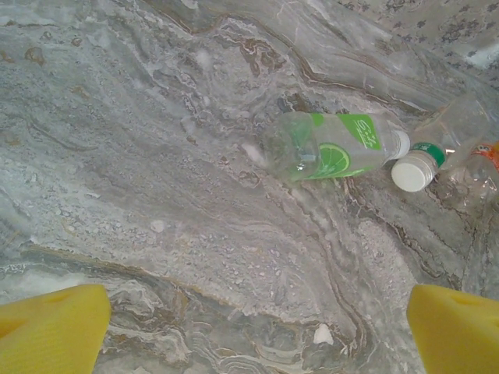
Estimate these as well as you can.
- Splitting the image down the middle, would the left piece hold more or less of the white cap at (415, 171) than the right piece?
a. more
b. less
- b
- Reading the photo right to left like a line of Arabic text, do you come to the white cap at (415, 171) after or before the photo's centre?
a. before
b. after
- a
